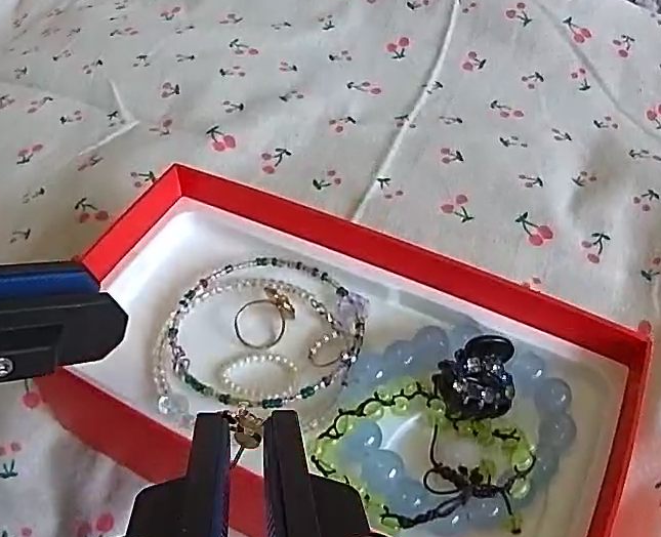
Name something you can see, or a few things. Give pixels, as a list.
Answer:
- tiny gold earring [244, 423]

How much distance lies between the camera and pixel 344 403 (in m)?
0.18

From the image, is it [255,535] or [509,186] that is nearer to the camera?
[255,535]

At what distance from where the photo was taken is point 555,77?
331 millimetres

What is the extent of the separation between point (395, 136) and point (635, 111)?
0.14 metres

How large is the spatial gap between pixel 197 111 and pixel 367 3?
5.23 inches

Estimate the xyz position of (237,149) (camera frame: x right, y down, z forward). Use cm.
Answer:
(-4.5, -5.8, 30.0)

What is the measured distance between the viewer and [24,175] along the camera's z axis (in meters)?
0.29

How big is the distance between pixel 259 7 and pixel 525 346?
28.6cm

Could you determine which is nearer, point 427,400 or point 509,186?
point 427,400

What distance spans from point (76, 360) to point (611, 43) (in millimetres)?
326

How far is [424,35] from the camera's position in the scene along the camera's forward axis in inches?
13.84

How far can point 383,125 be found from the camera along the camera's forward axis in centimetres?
31.0

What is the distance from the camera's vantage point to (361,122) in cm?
31.2

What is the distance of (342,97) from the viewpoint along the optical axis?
1.071ft

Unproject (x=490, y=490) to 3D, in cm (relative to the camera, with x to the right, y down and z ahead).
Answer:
(4.4, 5.8, 15.7)

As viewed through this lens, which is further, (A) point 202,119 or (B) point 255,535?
(A) point 202,119

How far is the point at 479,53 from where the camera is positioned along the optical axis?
342mm
